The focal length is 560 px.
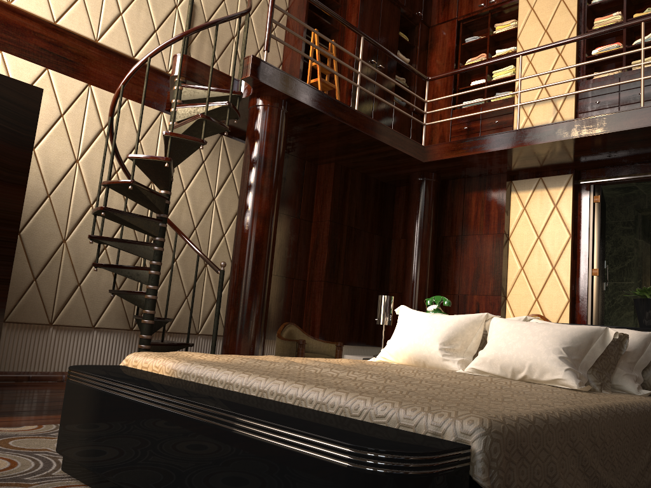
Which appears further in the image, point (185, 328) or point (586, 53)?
point (586, 53)

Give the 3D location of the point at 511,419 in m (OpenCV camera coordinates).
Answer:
(0.39, 0.37, 1.20)

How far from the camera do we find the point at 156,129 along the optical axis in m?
4.55

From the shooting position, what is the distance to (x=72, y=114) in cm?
406

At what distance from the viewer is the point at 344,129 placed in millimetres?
4778

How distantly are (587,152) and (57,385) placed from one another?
4483 mm

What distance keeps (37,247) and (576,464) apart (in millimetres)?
3600

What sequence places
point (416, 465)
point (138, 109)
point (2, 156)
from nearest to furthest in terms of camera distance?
1. point (416, 465)
2. point (2, 156)
3. point (138, 109)

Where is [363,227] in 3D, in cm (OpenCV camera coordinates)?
(41, -18, 604)

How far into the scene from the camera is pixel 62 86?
13.2 ft

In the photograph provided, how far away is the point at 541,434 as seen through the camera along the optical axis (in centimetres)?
126

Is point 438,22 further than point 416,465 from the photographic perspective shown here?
Yes

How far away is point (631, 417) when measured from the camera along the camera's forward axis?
5.74 feet

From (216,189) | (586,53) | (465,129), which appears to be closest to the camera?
(216,189)

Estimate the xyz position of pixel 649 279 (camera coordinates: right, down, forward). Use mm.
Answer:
(3655, 405, 6362)

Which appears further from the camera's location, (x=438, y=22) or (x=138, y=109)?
(x=438, y=22)

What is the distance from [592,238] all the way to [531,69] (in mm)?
1829

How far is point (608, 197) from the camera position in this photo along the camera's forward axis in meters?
6.50

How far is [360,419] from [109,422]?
75 centimetres

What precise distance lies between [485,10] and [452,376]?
531cm

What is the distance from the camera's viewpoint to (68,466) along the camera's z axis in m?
1.76

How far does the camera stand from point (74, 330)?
4024 mm

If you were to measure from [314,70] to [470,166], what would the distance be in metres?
1.83
